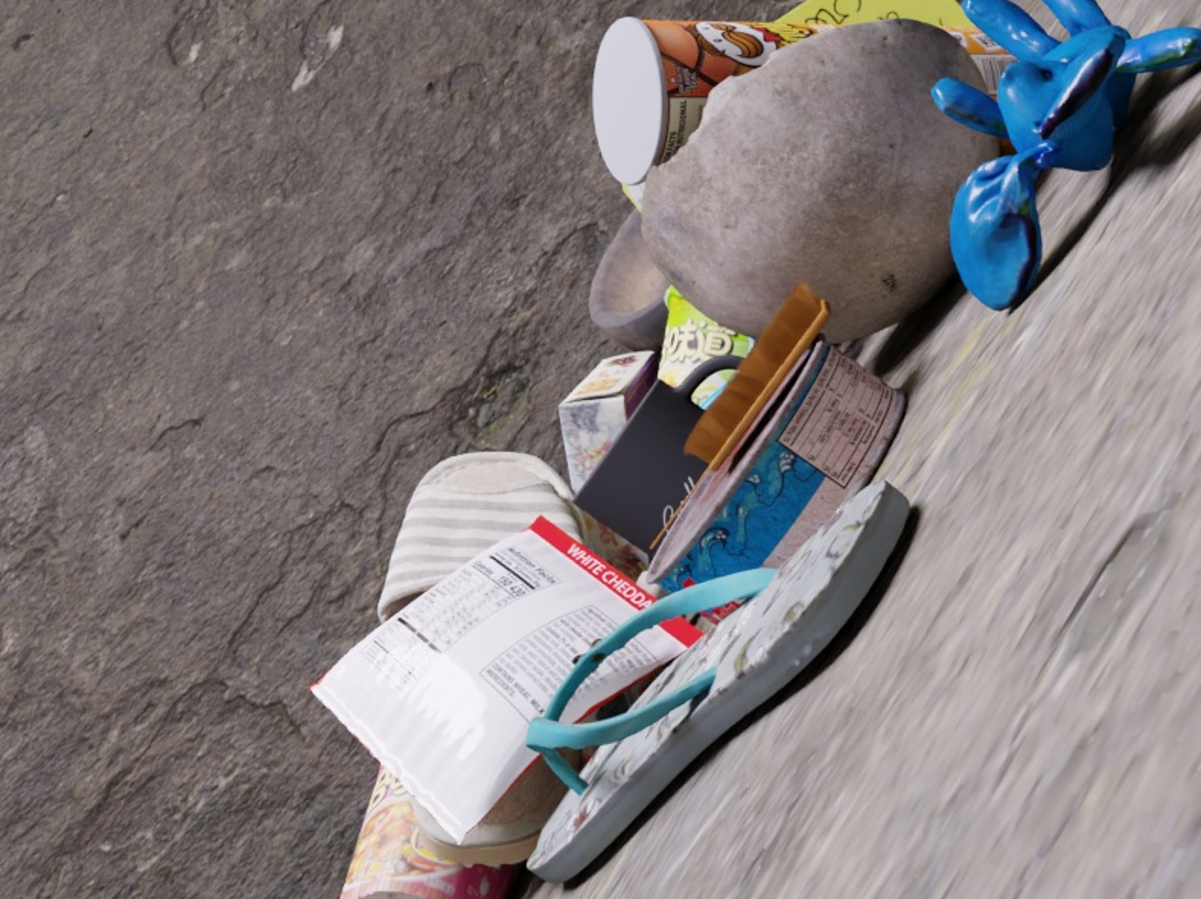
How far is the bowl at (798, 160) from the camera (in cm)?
65.0
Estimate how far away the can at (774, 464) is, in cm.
59.7
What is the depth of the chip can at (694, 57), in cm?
69.0
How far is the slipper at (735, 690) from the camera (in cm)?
52.2
